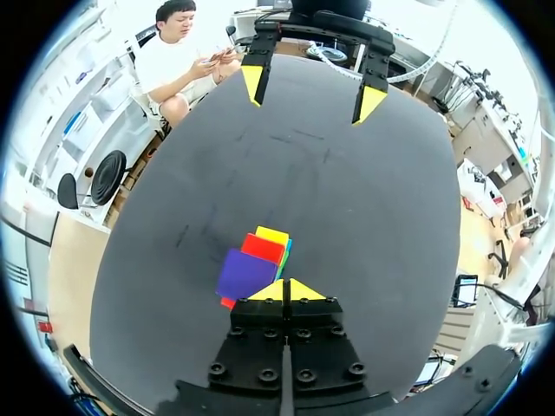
Q1. Measure the straight-line distance from the purple cube at column 246, row 273 to point column 365, row 247.
A. 0.195m B. 0.103m
A1. A. 0.195m

Q2. Depth of the purple cube at column 246, row 273 from the viewer?
A. 0.128m B. 0.344m C. 0.209m D. 0.565m
A2. A. 0.128m

Q3. whether point column 319, row 121 is farther from the viewer than point column 208, row 177
A. Yes B. No
A3. A. Yes

Q4. Say the depth of point column 378, row 334.
A. 0.444m B. 0.206m C. 0.096m
A4. B. 0.206m

Q5. What is the true 3D distance from point column 319, row 121 to point column 329, row 205?
A. 0.655m B. 1.234m C. 0.348m D. 0.185m
A5. D. 0.185m

Q6. distance point column 378, row 334 and point column 172, row 106
A. 1.162m B. 5.063m C. 2.426m
A6. A. 1.162m

Q7. Identify whichever of point column 172, row 106 and point column 146, row 232 lies farther from the camera.
A. point column 146, row 232 B. point column 172, row 106
A7. B. point column 172, row 106

Q8. what depth is point column 329, row 205 at
A. 0.276m B. 0.591m
A8. A. 0.276m

